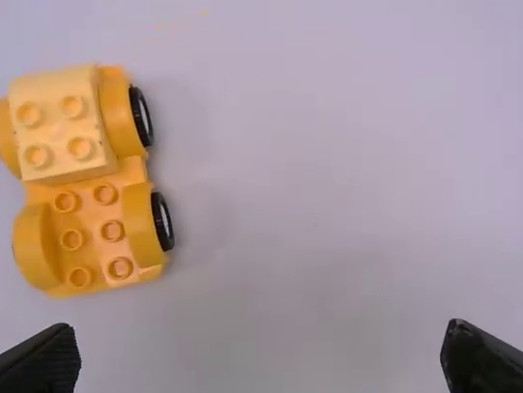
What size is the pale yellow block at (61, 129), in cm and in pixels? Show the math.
Physical size ~ 4.4 cm
Edges: (51, 71), (71, 181)
Size in the image = sqrt((71 - 51)**2 + (181 - 71)**2) = 112 px
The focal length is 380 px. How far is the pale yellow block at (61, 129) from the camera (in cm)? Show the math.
Depth = focal length * physical size / size in the image = 380 * 4.4 / 112 = 14.9 cm
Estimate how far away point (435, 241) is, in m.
0.191
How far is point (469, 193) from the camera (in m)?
0.194
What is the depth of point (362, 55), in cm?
19.4
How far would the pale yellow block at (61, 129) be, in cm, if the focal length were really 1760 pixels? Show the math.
Depth = focal length * physical size / size in the image = 1760 * 4.4 / 112 = 69.1 cm
